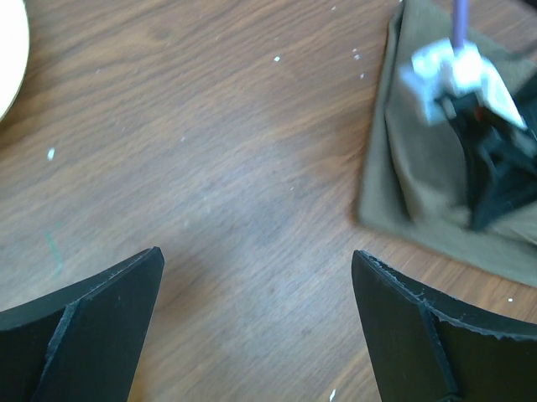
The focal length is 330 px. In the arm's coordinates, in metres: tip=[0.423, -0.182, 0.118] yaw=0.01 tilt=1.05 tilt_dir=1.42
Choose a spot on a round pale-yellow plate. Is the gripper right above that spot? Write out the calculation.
Round pale-yellow plate: pixel (19, 50)
Going straight down, the gripper lands at: (224, 260)
Gap right in the image ≈ -0.135 m
Gap up in the image ≈ 0.126 m
Image right, in the arm's axes = (cos(yaw), sin(yaw)) = (cos(0.01), sin(0.01)) = (1.000, 0.010)
Image up, in the arm's axes = (-sin(yaw), cos(yaw)) = (-0.010, 1.000)
Move = gap right · image right + gap up · image up = -0.135 · (1.000, 0.010) + 0.126 · (-0.010, 1.000) = (-0.136, 0.125) m
New position = tip + move = (0.423, -0.182) + (-0.136, 0.125) = (0.287, -0.057) m
Distance to move = √((-0.136)² + 0.125²) = 0.185 m
Lined up (within 0.02 m)? 0.185 ≥ 0.02, so no
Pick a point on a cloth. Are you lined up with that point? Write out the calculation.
Cloth: pixel (413, 192)
Going straight down, the gripper lands at: (224, 260)
Gap right in the image ≈ 0.173 m
Gap up in the image ≈ 0.062 m
Image right, in the arm's axes = (cos(yaw), sin(yaw)) = (cos(0.01), sin(0.01)) = (1.000, 0.010)
Image up, in the arm's axes = (-sin(yaw), cos(yaw)) = (-0.010, 1.000)
Move = gap right · image right + gap up · image up = 0.173 · (1.000, 0.010) + 0.062 · (-0.010, 1.000) = (0.172, 0.064) m
New position = tip + move = (0.423, -0.182) + (0.172, 0.064) = (0.595, -0.118) m
Distance to move = √(0.172² + 0.064²) = 0.184 m
Lined up (within 0.02 m)? 0.184 ≥ 0.02, so no
